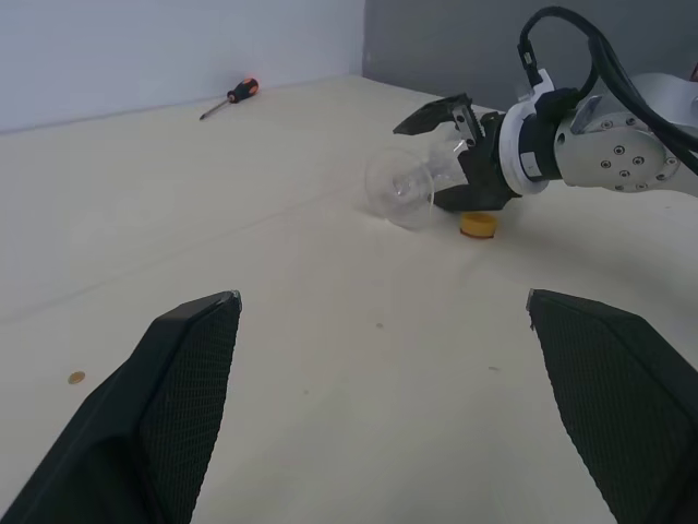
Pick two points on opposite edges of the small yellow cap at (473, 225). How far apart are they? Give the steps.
True span ≈ 3.0 cm
Edges: (459, 225), (496, 225)
Span in pixels = 496 − 459 = 37 px
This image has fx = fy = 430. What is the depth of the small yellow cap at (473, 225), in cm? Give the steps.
Depth = focal length × true span / span in pixels = 430 × 3.0 / 37 = 34.9 cm
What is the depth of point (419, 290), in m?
0.298
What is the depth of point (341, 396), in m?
0.222
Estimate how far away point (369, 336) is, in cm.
26.0
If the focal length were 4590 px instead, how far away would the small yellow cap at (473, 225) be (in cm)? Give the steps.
Depth = focal length × true span / span in pixels = 4590 × 3.0 / 37 = 372.2 cm
